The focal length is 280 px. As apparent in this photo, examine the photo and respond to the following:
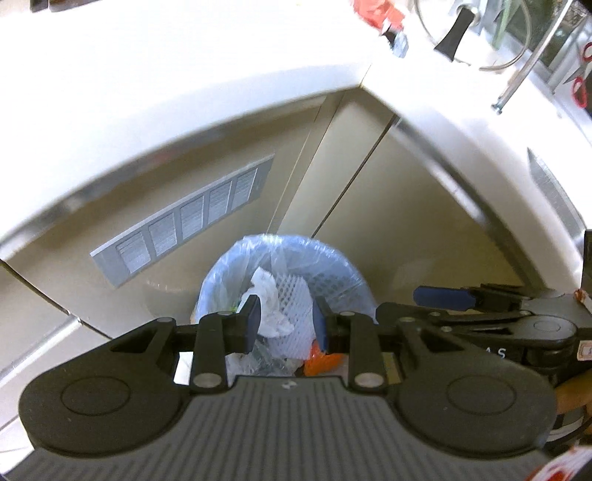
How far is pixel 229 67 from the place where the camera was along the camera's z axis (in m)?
0.15

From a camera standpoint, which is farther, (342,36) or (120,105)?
(342,36)

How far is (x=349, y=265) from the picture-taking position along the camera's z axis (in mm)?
391

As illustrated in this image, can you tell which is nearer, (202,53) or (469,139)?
(202,53)

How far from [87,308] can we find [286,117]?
1.001ft

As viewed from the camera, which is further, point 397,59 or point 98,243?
point 397,59

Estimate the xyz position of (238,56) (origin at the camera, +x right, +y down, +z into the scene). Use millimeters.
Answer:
(-35, -122, 159)

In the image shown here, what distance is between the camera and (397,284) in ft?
1.39

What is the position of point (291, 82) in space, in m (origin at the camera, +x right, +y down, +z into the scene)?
(0.002, -0.117, 0.190)

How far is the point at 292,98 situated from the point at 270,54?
0.147 ft

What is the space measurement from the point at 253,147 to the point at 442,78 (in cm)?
30.8

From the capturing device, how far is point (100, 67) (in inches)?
4.72

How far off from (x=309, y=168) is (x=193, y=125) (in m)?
0.30

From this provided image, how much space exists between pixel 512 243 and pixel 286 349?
12.58 inches

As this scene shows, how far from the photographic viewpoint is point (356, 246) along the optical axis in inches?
17.90

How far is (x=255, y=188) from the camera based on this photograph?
13.83 inches

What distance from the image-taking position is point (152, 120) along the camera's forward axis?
0.13 m

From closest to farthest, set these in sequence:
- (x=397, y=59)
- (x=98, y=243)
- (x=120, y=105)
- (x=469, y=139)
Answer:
1. (x=120, y=105)
2. (x=98, y=243)
3. (x=469, y=139)
4. (x=397, y=59)

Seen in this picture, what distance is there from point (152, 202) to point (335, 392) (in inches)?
8.53

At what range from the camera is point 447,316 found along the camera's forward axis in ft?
0.47

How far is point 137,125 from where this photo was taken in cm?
12.2

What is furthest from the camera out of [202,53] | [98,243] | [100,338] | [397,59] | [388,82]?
[100,338]

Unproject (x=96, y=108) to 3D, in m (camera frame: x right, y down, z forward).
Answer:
(-0.096, -0.062, 0.102)
